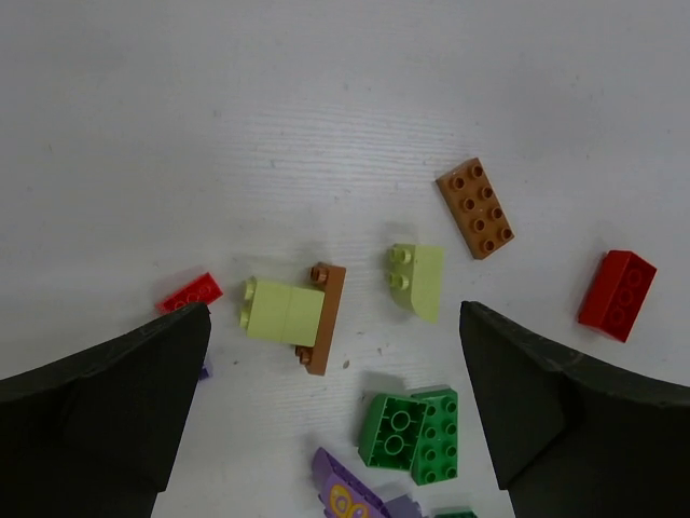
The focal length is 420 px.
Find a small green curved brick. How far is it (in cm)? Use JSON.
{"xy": [415, 274], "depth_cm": 25.2}
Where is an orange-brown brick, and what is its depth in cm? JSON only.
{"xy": [468, 193], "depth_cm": 28.3}
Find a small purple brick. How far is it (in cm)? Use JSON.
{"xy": [341, 490], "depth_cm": 25.0}
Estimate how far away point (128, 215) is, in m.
0.233
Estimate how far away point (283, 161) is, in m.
0.256
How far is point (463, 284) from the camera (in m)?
0.297
